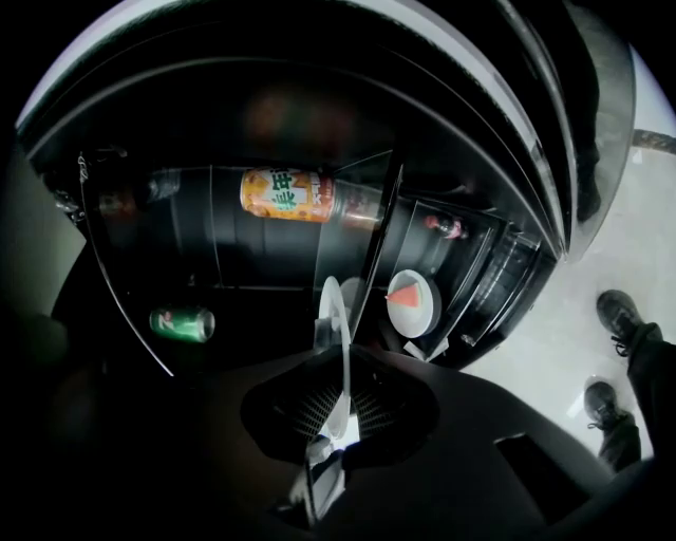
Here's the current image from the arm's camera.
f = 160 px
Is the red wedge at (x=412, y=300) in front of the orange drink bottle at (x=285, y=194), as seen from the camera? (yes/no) no
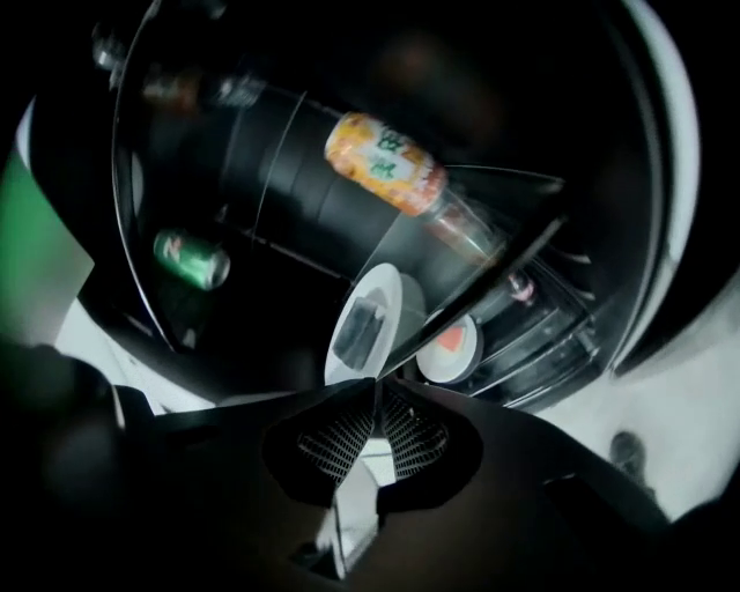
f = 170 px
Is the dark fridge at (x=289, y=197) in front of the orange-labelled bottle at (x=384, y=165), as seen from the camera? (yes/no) no
